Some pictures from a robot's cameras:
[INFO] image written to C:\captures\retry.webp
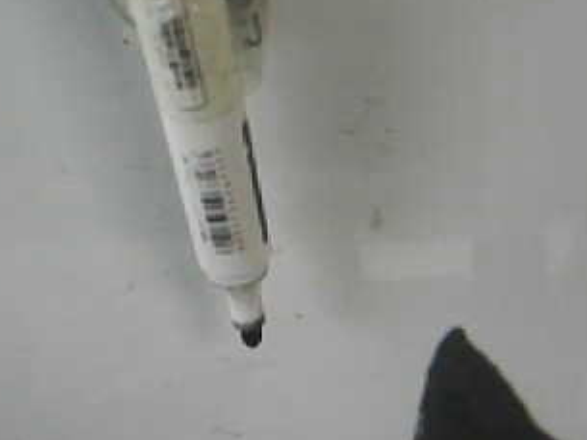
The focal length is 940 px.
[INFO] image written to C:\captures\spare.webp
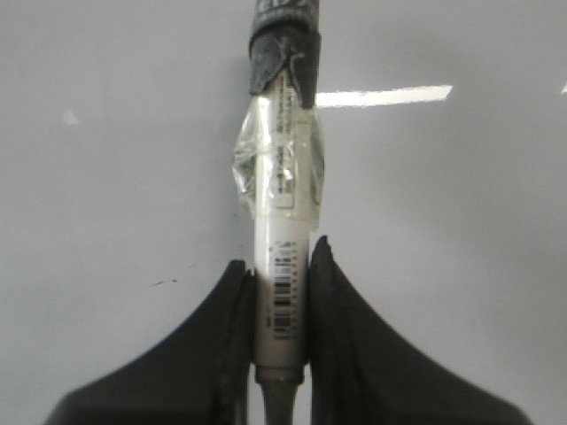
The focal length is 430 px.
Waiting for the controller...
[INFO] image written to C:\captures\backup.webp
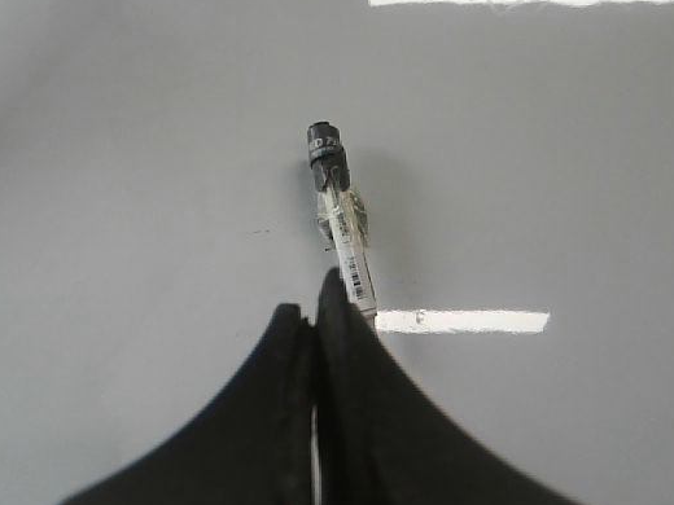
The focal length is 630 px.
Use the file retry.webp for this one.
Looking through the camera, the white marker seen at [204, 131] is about 161 mm away.
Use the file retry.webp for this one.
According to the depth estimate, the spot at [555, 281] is 223 mm from the camera.
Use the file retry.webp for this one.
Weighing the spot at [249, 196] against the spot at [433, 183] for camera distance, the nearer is the spot at [249, 196].
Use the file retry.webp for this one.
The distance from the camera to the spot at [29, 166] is 186 mm.
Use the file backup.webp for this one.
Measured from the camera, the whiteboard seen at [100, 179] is 382 mm away.
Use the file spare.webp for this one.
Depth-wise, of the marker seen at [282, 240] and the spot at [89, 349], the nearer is the marker seen at [282, 240].
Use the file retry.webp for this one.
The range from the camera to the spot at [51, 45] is 173 mm.
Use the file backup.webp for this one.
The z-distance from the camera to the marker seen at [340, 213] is 350 mm.
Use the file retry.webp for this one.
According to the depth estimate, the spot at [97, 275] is 204 mm from the camera.
